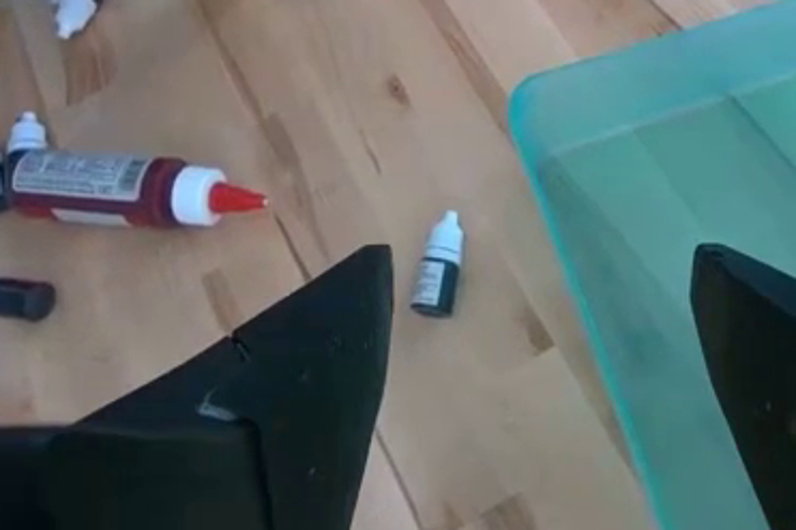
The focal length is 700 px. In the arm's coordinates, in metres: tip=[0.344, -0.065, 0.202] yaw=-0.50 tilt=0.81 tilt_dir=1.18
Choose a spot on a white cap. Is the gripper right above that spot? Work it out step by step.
White cap: at (198, 179)
Where the gripper would land: (575, 419)
Gap right in the image: about -0.172 m
Gap up in the image: about 0.104 m
Image right, in the arm's axes = (cos(yaw), sin(yaw)) = (cos(-0.50), sin(-0.50)) = (0.878, -0.479)
Image up, in the arm's axes = (-sin(yaw), cos(yaw)) = (0.479, 0.878)
Move = gap right * image right + gap up * image up = -0.172 * (0.878, -0.479) + 0.104 * (0.479, 0.878) = (-0.101, 0.174) m
Target = tip + move = (0.344, -0.065) + (-0.101, 0.174) = (0.243, 0.109) m
Distance to move = sqrt((-0.101)^2 + 0.174^2) = 0.201 m
Lined up (within 0.02 m)? 0.201 >= 0.02, so no
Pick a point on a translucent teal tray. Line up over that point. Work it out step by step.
Translucent teal tray: at (788, 134)
Where the gripper would land: (575, 419)
Gap right in the image: about 0.112 m
Gap up in the image: about 0.135 m
Image right, in the arm's axes = (cos(yaw), sin(yaw)) = (cos(-0.50), sin(-0.50)) = (0.878, -0.479)
Image up, in the arm's axes = (-sin(yaw), cos(yaw)) = (0.479, 0.878)
Move = gap right * image right + gap up * image up = 0.112 * (0.878, -0.479) + 0.135 * (0.479, 0.878) = (0.163, 0.065) m
Target = tip + move = (0.344, -0.065) + (0.163, 0.065) = (0.507, 0.000) m
Distance to move = sqrt(0.163^2 + 0.065^2) = 0.175 m
Lined up before the move (within 0.02 m)? 0.175 >= 0.02, so no
